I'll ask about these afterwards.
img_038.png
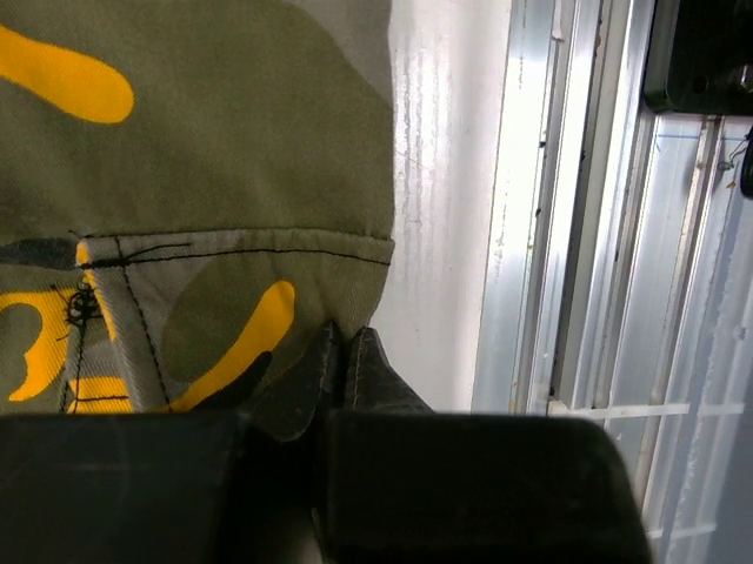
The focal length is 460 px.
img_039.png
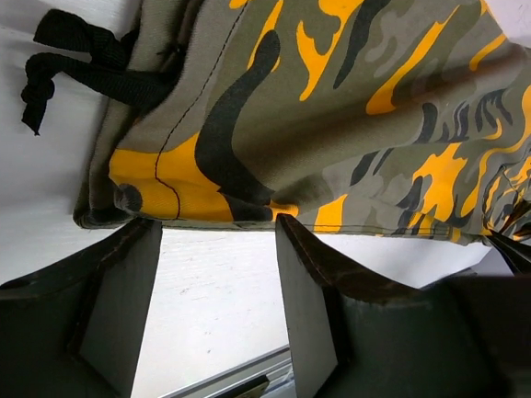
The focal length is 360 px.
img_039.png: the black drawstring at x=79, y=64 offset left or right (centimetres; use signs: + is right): -4
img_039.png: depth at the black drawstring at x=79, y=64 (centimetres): 11
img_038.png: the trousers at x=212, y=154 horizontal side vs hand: left
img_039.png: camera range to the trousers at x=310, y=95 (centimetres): 19
